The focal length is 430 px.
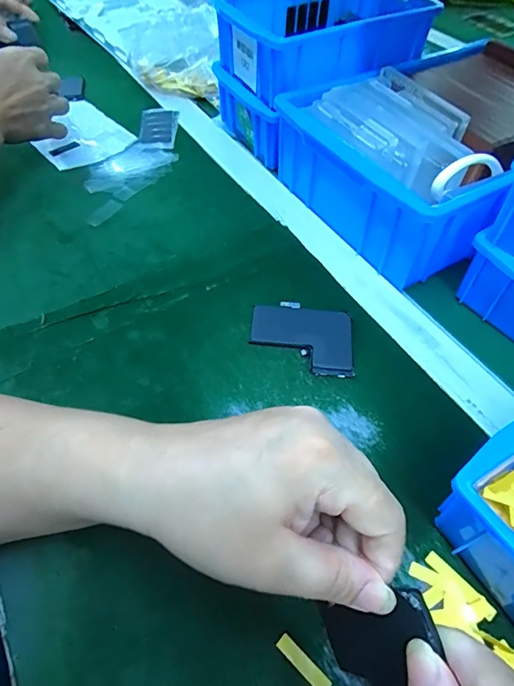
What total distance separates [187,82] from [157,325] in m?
0.398

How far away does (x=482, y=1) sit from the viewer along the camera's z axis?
0.812 metres

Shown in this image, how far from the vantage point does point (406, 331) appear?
0.339 metres

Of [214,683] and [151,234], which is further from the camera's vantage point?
[151,234]

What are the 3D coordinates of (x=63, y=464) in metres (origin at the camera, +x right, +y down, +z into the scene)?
(-0.078, 0.049, 0.172)

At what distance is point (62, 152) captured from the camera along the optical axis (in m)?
0.493

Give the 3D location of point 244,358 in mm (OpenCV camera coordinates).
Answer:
(-9, 11, 317)

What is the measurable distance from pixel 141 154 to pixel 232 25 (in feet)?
0.514

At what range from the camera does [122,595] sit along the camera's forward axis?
0.730 feet

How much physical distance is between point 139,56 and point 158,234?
0.340 m

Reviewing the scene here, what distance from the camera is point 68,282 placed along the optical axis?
1.185ft

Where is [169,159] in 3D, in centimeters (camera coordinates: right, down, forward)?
(-9.8, -20.6, 48.6)

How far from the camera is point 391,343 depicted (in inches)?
12.99

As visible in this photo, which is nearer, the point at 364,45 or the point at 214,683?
the point at 214,683

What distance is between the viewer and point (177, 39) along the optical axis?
1.775 ft

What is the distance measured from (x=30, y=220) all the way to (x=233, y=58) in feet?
0.877

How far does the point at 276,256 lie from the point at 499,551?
27.0cm

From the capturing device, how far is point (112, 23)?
71.6 cm

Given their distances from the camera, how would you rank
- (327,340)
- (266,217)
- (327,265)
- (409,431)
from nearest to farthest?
(409,431) < (327,340) < (327,265) < (266,217)

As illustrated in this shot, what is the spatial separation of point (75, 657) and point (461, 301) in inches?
13.74

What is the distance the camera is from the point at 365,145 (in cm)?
36.9

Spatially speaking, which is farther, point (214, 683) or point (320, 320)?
point (320, 320)

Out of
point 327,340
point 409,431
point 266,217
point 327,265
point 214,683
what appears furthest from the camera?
point 266,217
